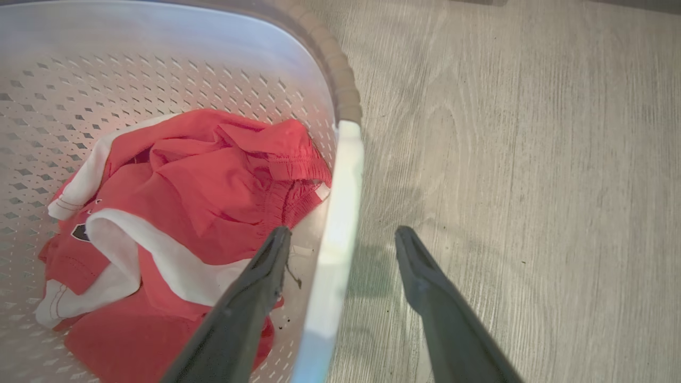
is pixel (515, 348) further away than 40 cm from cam No.
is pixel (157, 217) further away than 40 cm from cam No.
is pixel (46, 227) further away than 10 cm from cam Yes.
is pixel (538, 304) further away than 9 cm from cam Yes.
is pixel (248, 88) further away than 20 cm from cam No.
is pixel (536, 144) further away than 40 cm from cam No.
